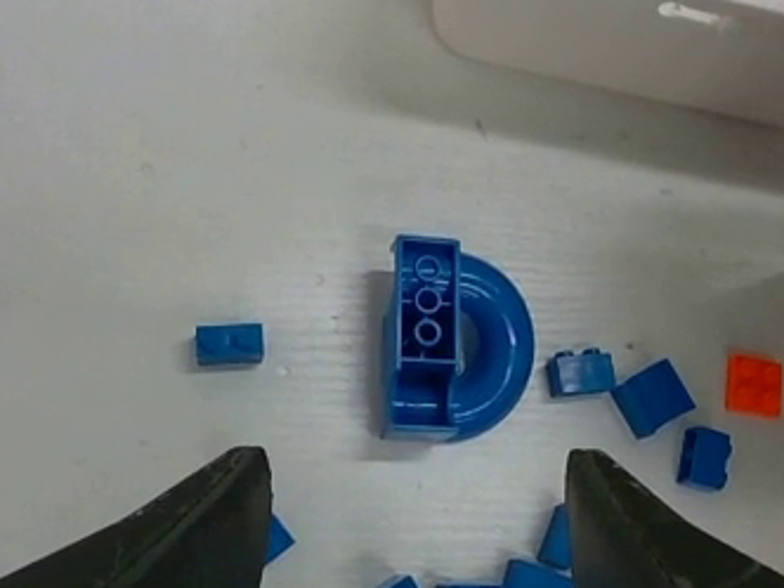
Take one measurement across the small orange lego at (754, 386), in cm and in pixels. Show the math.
Real size ≈ 1.6 cm
Edges: (752, 413), (757, 357)
Size in pixels = √((757 - 752)² + (413 - 357)²) = 56 px
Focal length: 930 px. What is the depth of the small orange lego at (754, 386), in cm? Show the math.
Distance = focal length × real size / size in pixels = 930 × 1.6 / 56 = 26.6 cm
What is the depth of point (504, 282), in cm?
23.6
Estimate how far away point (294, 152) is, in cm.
24.2
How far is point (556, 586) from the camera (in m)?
0.23
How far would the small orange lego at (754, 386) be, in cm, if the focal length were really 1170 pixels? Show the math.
Distance = focal length × real size / size in pixels = 1170 × 1.6 / 56 = 33.4 cm
